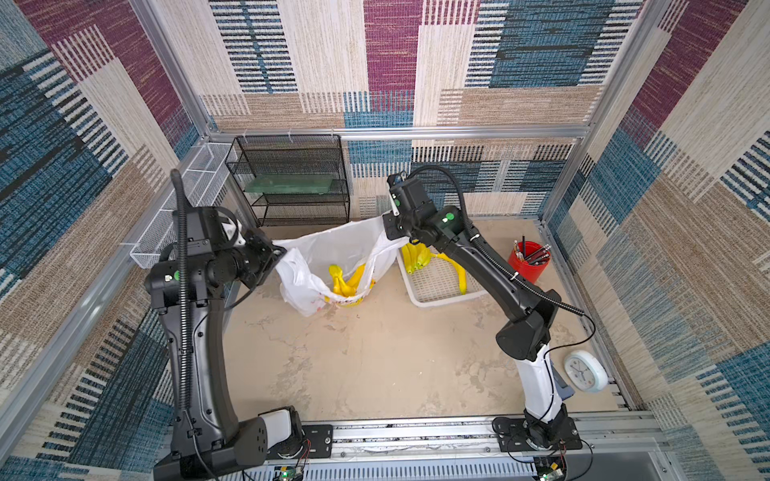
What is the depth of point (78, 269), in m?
0.56
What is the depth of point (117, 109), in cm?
64.5
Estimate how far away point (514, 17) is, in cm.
74.1
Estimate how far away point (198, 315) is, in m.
0.38
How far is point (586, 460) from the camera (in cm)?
72.0
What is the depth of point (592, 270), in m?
1.00
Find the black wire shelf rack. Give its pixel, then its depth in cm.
(304, 176), 110.1 cm
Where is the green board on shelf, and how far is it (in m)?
(260, 183), 1.005 m
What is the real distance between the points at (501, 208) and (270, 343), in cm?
99.2
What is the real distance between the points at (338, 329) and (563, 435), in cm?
65.3
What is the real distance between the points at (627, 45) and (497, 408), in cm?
101.1
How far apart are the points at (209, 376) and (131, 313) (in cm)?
45.6
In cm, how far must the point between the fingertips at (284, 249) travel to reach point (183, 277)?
27.0
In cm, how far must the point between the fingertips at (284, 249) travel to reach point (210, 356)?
30.0
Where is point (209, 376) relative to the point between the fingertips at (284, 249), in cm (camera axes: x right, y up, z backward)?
0.1, -15.8, 27.5
